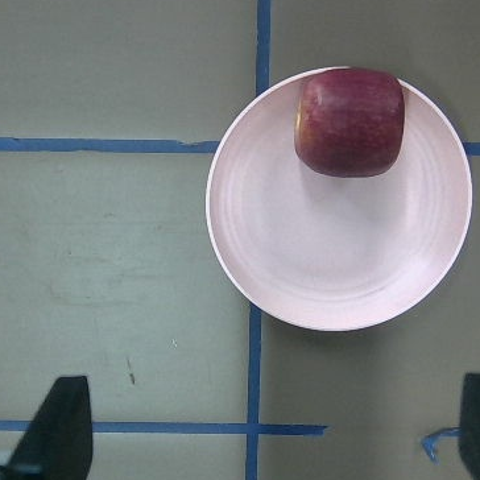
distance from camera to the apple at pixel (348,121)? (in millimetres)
I'd estimate 391 mm.
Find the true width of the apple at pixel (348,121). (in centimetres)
The apple at pixel (348,121): about 6.7 cm.
